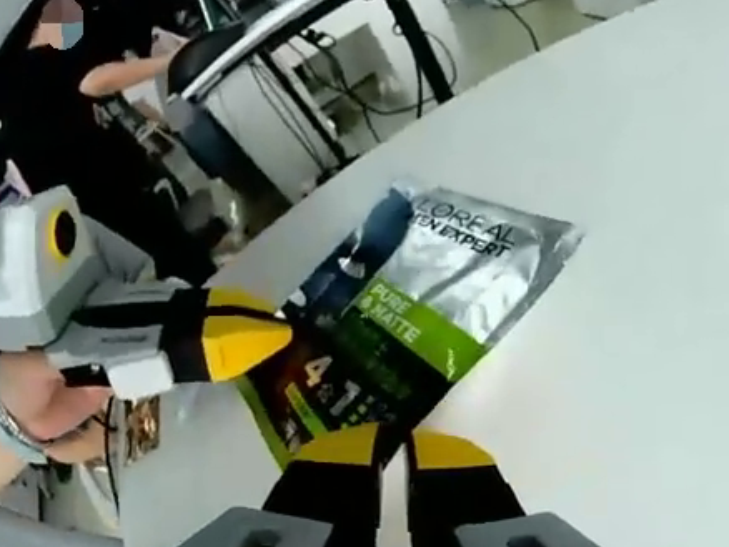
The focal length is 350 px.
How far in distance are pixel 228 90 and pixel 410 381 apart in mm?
1494

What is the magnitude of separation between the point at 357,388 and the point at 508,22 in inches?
121.39

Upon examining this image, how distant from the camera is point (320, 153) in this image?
156.6 centimetres

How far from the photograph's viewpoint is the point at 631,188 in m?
0.127

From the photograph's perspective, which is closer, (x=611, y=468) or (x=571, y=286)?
(x=611, y=468)

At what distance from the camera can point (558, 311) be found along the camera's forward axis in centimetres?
11.8

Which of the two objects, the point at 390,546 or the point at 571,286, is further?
the point at 571,286

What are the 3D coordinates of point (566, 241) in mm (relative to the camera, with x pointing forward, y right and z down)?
(132, 86, -13)

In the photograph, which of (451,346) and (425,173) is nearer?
(451,346)

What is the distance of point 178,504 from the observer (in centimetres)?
15.4

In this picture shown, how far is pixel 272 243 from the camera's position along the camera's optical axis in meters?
0.253

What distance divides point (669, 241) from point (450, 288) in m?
0.100

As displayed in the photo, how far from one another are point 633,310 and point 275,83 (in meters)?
1.514

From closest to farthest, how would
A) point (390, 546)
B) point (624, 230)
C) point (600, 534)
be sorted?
point (600, 534)
point (390, 546)
point (624, 230)

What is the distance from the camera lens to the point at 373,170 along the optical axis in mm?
240

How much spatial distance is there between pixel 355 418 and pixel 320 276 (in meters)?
0.087

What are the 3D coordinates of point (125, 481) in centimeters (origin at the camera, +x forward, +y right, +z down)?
(19.2, -19.0, 16.2)

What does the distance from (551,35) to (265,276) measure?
8.216 ft

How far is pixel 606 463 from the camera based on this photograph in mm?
79

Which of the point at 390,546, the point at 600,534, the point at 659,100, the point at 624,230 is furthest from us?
the point at 659,100

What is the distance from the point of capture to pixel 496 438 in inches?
4.12

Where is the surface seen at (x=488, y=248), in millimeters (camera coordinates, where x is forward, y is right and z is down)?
(152, 56, -11)

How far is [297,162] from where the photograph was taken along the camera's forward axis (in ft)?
5.149
